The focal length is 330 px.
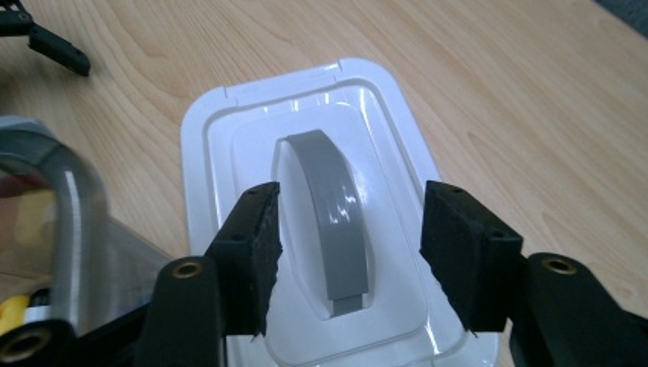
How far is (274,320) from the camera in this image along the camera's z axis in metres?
0.20

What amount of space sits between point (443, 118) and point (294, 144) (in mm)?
121

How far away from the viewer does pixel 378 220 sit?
0.22 m

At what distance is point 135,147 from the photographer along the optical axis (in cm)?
25.5

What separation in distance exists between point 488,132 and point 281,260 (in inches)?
7.04

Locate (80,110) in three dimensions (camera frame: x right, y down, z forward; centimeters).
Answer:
(-19.7, -5.9, 26.7)

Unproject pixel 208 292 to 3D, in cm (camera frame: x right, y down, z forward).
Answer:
(-2.1, 2.0, 6.1)

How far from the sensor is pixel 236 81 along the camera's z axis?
272 mm

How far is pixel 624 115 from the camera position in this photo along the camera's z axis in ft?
0.83

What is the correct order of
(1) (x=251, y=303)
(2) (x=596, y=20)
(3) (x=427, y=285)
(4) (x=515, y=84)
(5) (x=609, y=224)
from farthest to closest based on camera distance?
(2) (x=596, y=20)
(4) (x=515, y=84)
(5) (x=609, y=224)
(3) (x=427, y=285)
(1) (x=251, y=303)

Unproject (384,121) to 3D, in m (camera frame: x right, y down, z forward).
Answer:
(0.045, -0.046, 0.247)

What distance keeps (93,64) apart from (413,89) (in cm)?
27.2

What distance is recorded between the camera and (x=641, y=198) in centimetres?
22.9

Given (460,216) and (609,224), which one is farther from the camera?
(609,224)

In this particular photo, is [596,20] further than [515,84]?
Yes

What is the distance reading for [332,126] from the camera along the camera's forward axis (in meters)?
0.25

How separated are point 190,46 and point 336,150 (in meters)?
0.18

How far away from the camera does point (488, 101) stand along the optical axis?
0.852 ft

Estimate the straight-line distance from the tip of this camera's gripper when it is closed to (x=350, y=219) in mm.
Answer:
70

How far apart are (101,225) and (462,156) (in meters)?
0.22

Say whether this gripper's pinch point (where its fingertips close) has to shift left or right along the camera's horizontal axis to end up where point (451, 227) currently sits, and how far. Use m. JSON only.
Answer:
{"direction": "right", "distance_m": 0.024}

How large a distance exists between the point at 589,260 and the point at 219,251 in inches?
9.60

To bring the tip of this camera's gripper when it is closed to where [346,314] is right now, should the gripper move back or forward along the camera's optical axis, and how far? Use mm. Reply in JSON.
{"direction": "forward", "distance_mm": 83}

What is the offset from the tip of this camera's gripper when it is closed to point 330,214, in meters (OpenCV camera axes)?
(-0.005, 0.010, 0.067)

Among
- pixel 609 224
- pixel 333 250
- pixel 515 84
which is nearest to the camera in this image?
pixel 333 250

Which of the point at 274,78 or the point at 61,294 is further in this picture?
the point at 274,78

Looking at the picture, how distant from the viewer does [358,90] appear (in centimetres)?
25.7
